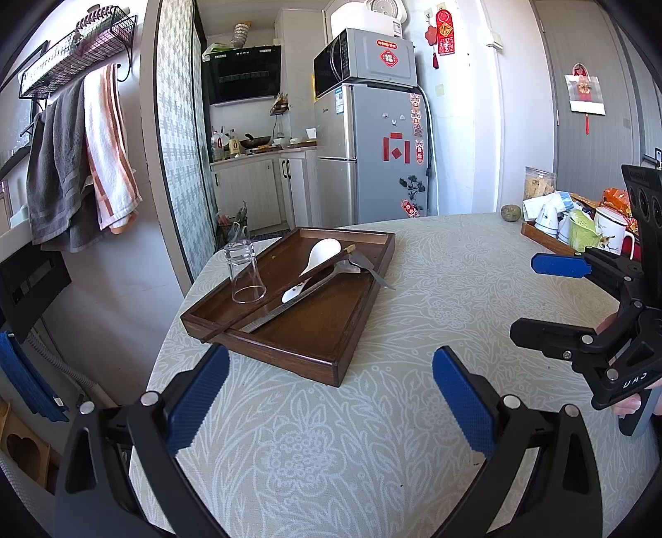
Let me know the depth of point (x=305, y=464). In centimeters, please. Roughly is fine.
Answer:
Approximately 13 cm.
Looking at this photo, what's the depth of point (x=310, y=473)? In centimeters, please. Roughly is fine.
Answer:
Approximately 13 cm.
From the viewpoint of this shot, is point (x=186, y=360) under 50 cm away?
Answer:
Yep.
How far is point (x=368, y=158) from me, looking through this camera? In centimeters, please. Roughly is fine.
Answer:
Approximately 91 cm.
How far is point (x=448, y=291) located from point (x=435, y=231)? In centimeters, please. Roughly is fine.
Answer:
Approximately 22 cm.
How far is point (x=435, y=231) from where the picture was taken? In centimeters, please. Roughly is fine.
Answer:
Approximately 47 cm.
